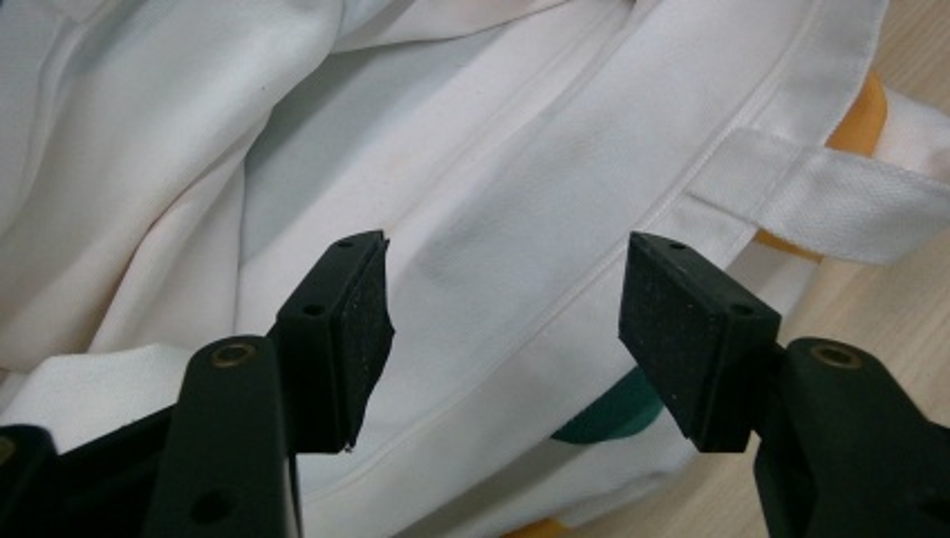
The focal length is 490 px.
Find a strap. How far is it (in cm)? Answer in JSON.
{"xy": [839, 202], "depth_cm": 11.1}
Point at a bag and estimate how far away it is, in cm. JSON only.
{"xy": [236, 131], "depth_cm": 17.3}
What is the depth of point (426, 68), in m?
0.212
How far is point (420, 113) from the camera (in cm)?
20.5
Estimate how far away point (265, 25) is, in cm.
17.5
